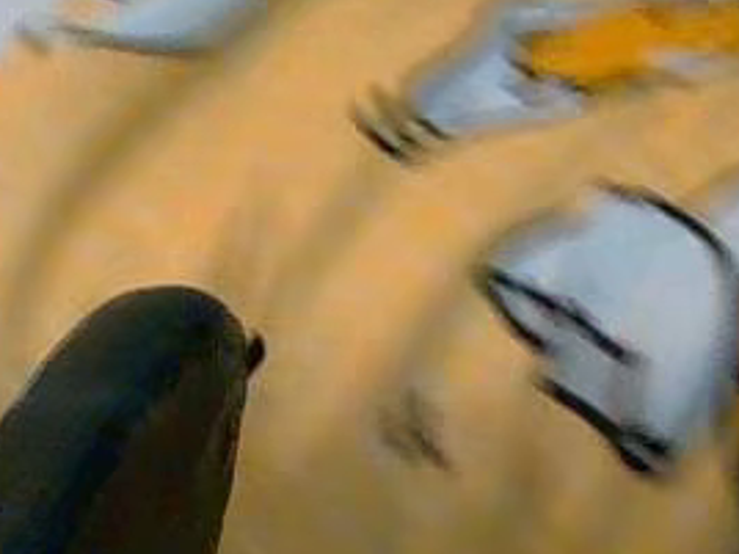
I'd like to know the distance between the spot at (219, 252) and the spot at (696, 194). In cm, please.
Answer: roughly 18.6 cm
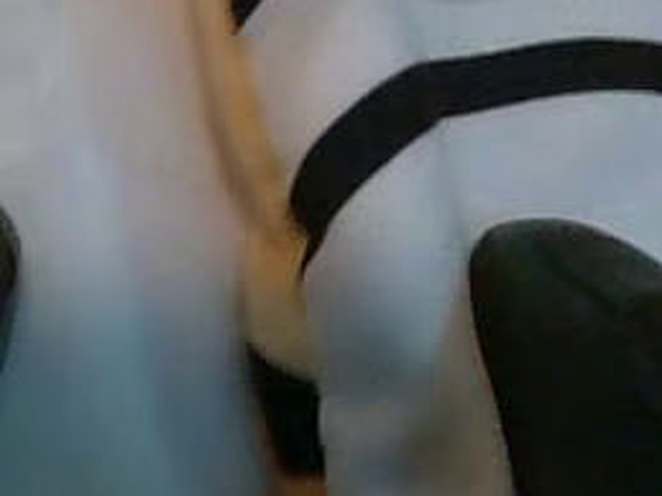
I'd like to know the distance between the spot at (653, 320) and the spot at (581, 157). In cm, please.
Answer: roughly 3.3 cm
